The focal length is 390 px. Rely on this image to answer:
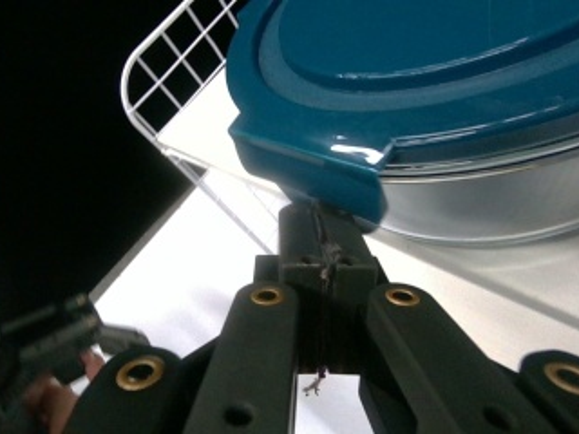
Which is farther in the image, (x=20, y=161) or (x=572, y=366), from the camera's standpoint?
(x=20, y=161)

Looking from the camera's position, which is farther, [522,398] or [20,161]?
[20,161]

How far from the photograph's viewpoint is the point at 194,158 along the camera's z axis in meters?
0.244

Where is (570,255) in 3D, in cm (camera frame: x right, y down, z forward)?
(20.0, 2.8, 28.7)

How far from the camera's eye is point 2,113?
0.542 m

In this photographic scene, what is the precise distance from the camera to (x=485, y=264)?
310mm

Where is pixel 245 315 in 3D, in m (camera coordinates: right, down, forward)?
(-0.008, 0.017, 0.067)

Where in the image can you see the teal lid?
(449, 82)

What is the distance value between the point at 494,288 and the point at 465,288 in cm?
2.0

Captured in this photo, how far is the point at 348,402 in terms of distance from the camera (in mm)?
312

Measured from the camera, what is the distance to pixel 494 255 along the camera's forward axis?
0.310 meters

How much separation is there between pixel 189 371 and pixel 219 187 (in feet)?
1.656

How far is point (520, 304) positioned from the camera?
0.284m

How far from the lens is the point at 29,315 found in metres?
0.255

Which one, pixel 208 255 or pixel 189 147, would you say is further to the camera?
pixel 208 255

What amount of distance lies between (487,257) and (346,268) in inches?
10.83

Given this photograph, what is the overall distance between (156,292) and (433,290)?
0.331m

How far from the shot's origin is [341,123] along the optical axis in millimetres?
95
